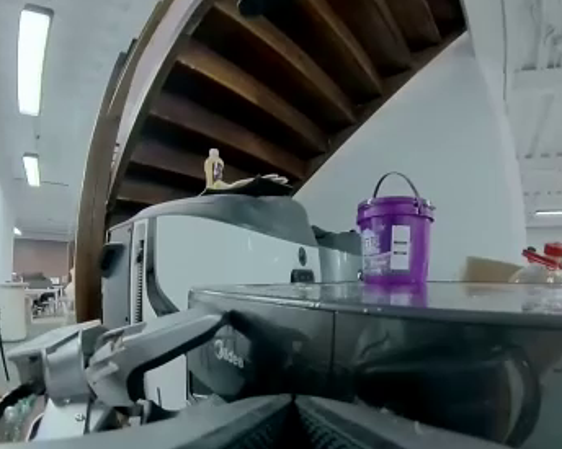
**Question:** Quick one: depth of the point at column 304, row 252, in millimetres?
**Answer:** 693 millimetres.

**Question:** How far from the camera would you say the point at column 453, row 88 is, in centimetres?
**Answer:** 137.5 centimetres.

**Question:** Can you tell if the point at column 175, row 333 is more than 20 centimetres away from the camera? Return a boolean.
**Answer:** False

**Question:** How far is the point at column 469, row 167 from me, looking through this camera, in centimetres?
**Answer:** 128.8 centimetres.

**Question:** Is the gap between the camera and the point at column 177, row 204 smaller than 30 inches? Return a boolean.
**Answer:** True

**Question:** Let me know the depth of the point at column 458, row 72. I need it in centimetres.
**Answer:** 136.1 centimetres.

